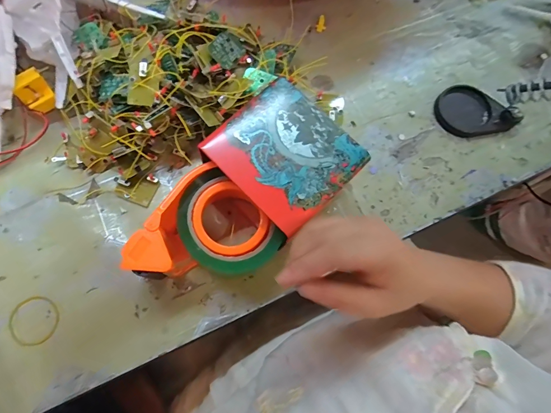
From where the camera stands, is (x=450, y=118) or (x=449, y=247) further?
(x=449, y=247)

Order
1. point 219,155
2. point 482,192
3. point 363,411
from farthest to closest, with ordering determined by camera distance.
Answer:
point 482,192, point 219,155, point 363,411

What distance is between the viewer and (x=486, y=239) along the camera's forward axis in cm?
109.7

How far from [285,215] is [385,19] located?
1.121ft

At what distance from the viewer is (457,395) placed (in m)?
0.235

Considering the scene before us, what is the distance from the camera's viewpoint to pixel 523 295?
0.329 m

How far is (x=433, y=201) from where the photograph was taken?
0.406m

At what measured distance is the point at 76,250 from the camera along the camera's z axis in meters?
0.352

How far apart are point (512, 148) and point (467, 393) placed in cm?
32.0

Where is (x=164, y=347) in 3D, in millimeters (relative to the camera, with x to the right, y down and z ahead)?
(-113, 143, 338)

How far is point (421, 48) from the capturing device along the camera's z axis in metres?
0.461

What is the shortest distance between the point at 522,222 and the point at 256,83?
35.53 inches

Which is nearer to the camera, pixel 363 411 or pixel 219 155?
pixel 363 411

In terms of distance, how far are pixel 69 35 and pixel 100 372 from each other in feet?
1.264

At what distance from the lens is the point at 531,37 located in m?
0.479

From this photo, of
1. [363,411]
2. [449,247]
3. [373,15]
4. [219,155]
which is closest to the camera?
[363,411]

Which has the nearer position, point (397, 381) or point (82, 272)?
point (397, 381)

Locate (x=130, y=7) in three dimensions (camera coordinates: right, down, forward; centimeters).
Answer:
(-16.8, -22.9, 38.0)

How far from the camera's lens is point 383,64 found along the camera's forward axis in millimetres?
452

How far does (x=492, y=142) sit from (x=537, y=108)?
7.7cm

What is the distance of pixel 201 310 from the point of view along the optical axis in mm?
349

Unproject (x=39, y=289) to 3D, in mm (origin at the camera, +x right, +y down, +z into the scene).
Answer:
(-247, 87, 338)

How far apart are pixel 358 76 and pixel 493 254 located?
943 millimetres
